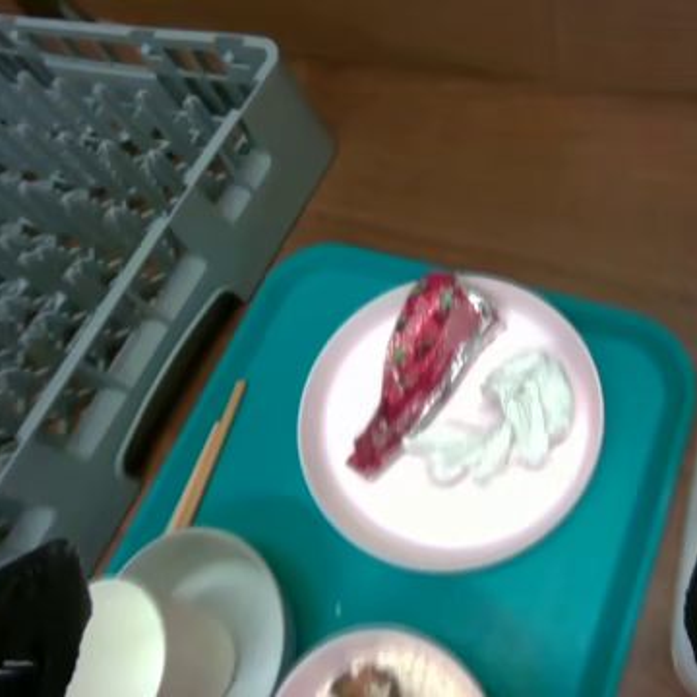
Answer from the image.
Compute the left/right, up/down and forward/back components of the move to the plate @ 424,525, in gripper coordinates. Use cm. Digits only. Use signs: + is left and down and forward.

(-2.2, 17.5, 21.8)

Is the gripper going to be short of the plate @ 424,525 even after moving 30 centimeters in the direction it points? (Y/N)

N

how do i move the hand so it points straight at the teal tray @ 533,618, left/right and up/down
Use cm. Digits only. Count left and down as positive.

(-7.9, 20.0)

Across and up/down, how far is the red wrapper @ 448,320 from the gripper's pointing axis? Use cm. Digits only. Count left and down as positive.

(-3.8, 7.6)

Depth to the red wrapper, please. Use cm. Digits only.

39.0

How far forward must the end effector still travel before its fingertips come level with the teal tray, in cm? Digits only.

17.3

